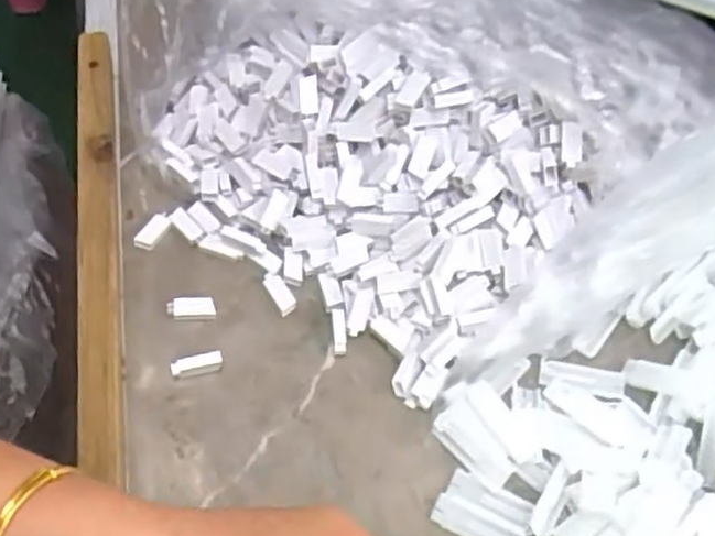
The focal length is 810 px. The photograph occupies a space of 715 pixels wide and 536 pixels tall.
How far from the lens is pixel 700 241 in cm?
38.7

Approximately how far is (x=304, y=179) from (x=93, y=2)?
0.740 feet

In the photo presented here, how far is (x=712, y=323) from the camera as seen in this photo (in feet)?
1.408

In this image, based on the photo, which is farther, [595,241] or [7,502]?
[595,241]

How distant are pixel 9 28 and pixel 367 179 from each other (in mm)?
1302

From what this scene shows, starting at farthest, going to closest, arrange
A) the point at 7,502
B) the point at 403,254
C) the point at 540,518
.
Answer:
the point at 403,254 → the point at 540,518 → the point at 7,502

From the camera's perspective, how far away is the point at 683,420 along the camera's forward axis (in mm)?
411

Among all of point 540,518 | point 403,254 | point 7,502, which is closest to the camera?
point 7,502

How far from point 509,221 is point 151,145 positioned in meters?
0.205

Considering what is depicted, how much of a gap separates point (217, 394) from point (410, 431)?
0.097 meters

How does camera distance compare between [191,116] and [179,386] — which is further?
[191,116]

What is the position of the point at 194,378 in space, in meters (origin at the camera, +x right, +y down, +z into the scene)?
(-0.082, 0.055, 0.401)

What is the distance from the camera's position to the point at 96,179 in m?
0.432

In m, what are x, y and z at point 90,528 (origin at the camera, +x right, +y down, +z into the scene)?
(-0.091, 0.089, 0.266)

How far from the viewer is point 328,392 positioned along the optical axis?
0.410 meters

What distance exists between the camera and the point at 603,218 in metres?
0.403

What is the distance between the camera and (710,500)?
0.374 metres

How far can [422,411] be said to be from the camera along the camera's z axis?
406 mm

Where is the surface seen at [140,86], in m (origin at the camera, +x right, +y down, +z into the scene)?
(-0.123, -0.103, 0.455)

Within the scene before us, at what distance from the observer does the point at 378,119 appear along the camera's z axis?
17.59 inches

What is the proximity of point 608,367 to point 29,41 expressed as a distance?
1397 mm

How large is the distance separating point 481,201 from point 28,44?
4.406ft

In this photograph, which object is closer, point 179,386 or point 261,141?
point 179,386
